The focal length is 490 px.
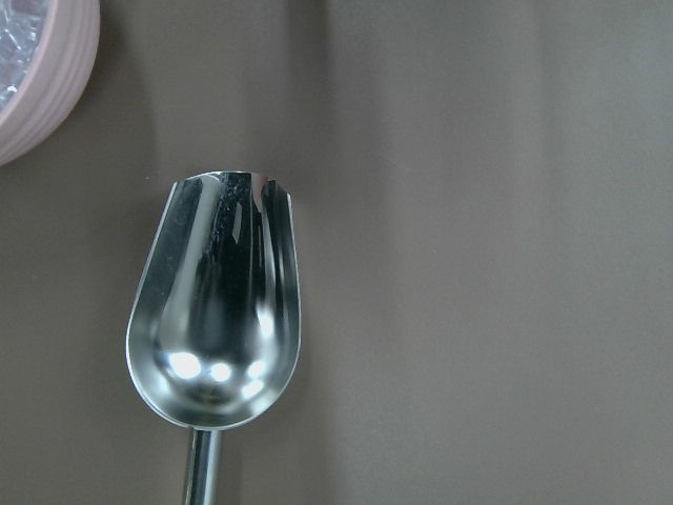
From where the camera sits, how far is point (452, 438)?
0.304 metres

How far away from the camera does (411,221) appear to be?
11.73 inches

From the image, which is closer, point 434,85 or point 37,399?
point 434,85

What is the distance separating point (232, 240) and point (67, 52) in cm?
12.3

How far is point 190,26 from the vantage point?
29.9cm

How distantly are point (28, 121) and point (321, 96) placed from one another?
0.155 metres

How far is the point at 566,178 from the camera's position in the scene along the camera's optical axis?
291 millimetres

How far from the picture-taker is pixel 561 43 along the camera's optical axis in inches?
11.32

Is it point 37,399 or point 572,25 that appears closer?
point 572,25

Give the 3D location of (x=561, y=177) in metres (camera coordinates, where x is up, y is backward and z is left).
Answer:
(0.044, -0.292, -0.134)

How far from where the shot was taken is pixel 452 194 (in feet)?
0.970

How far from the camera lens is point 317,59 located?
0.296 m

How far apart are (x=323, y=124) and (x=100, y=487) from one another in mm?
276

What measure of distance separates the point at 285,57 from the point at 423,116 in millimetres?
91

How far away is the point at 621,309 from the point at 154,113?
0.311 meters

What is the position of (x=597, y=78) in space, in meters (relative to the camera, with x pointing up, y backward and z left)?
(0.102, -0.287, -0.154)

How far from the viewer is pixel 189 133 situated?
0.303m

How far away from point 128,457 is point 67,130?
0.699ft

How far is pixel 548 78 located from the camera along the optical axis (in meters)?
0.289

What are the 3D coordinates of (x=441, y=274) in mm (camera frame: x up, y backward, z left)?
(-14, -299, -63)
